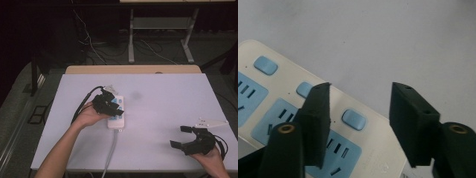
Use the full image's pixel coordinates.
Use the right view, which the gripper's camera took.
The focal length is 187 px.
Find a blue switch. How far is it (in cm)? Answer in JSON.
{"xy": [353, 119], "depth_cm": 14.7}
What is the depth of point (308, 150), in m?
0.076
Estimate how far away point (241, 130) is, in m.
0.134
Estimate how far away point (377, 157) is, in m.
0.139
